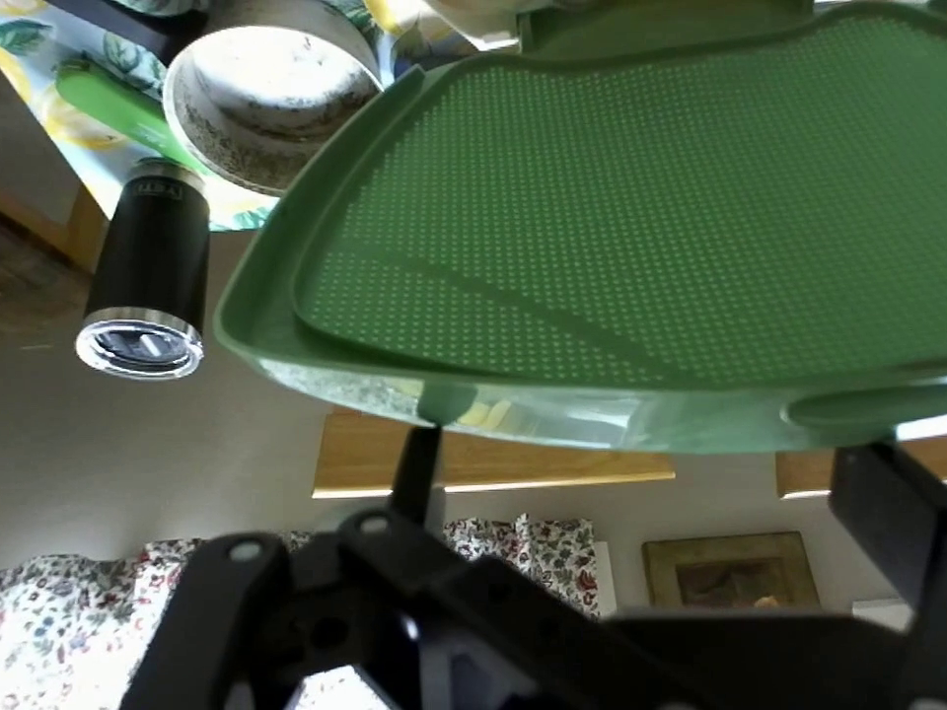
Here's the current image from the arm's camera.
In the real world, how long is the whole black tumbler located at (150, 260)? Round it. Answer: 7 inches
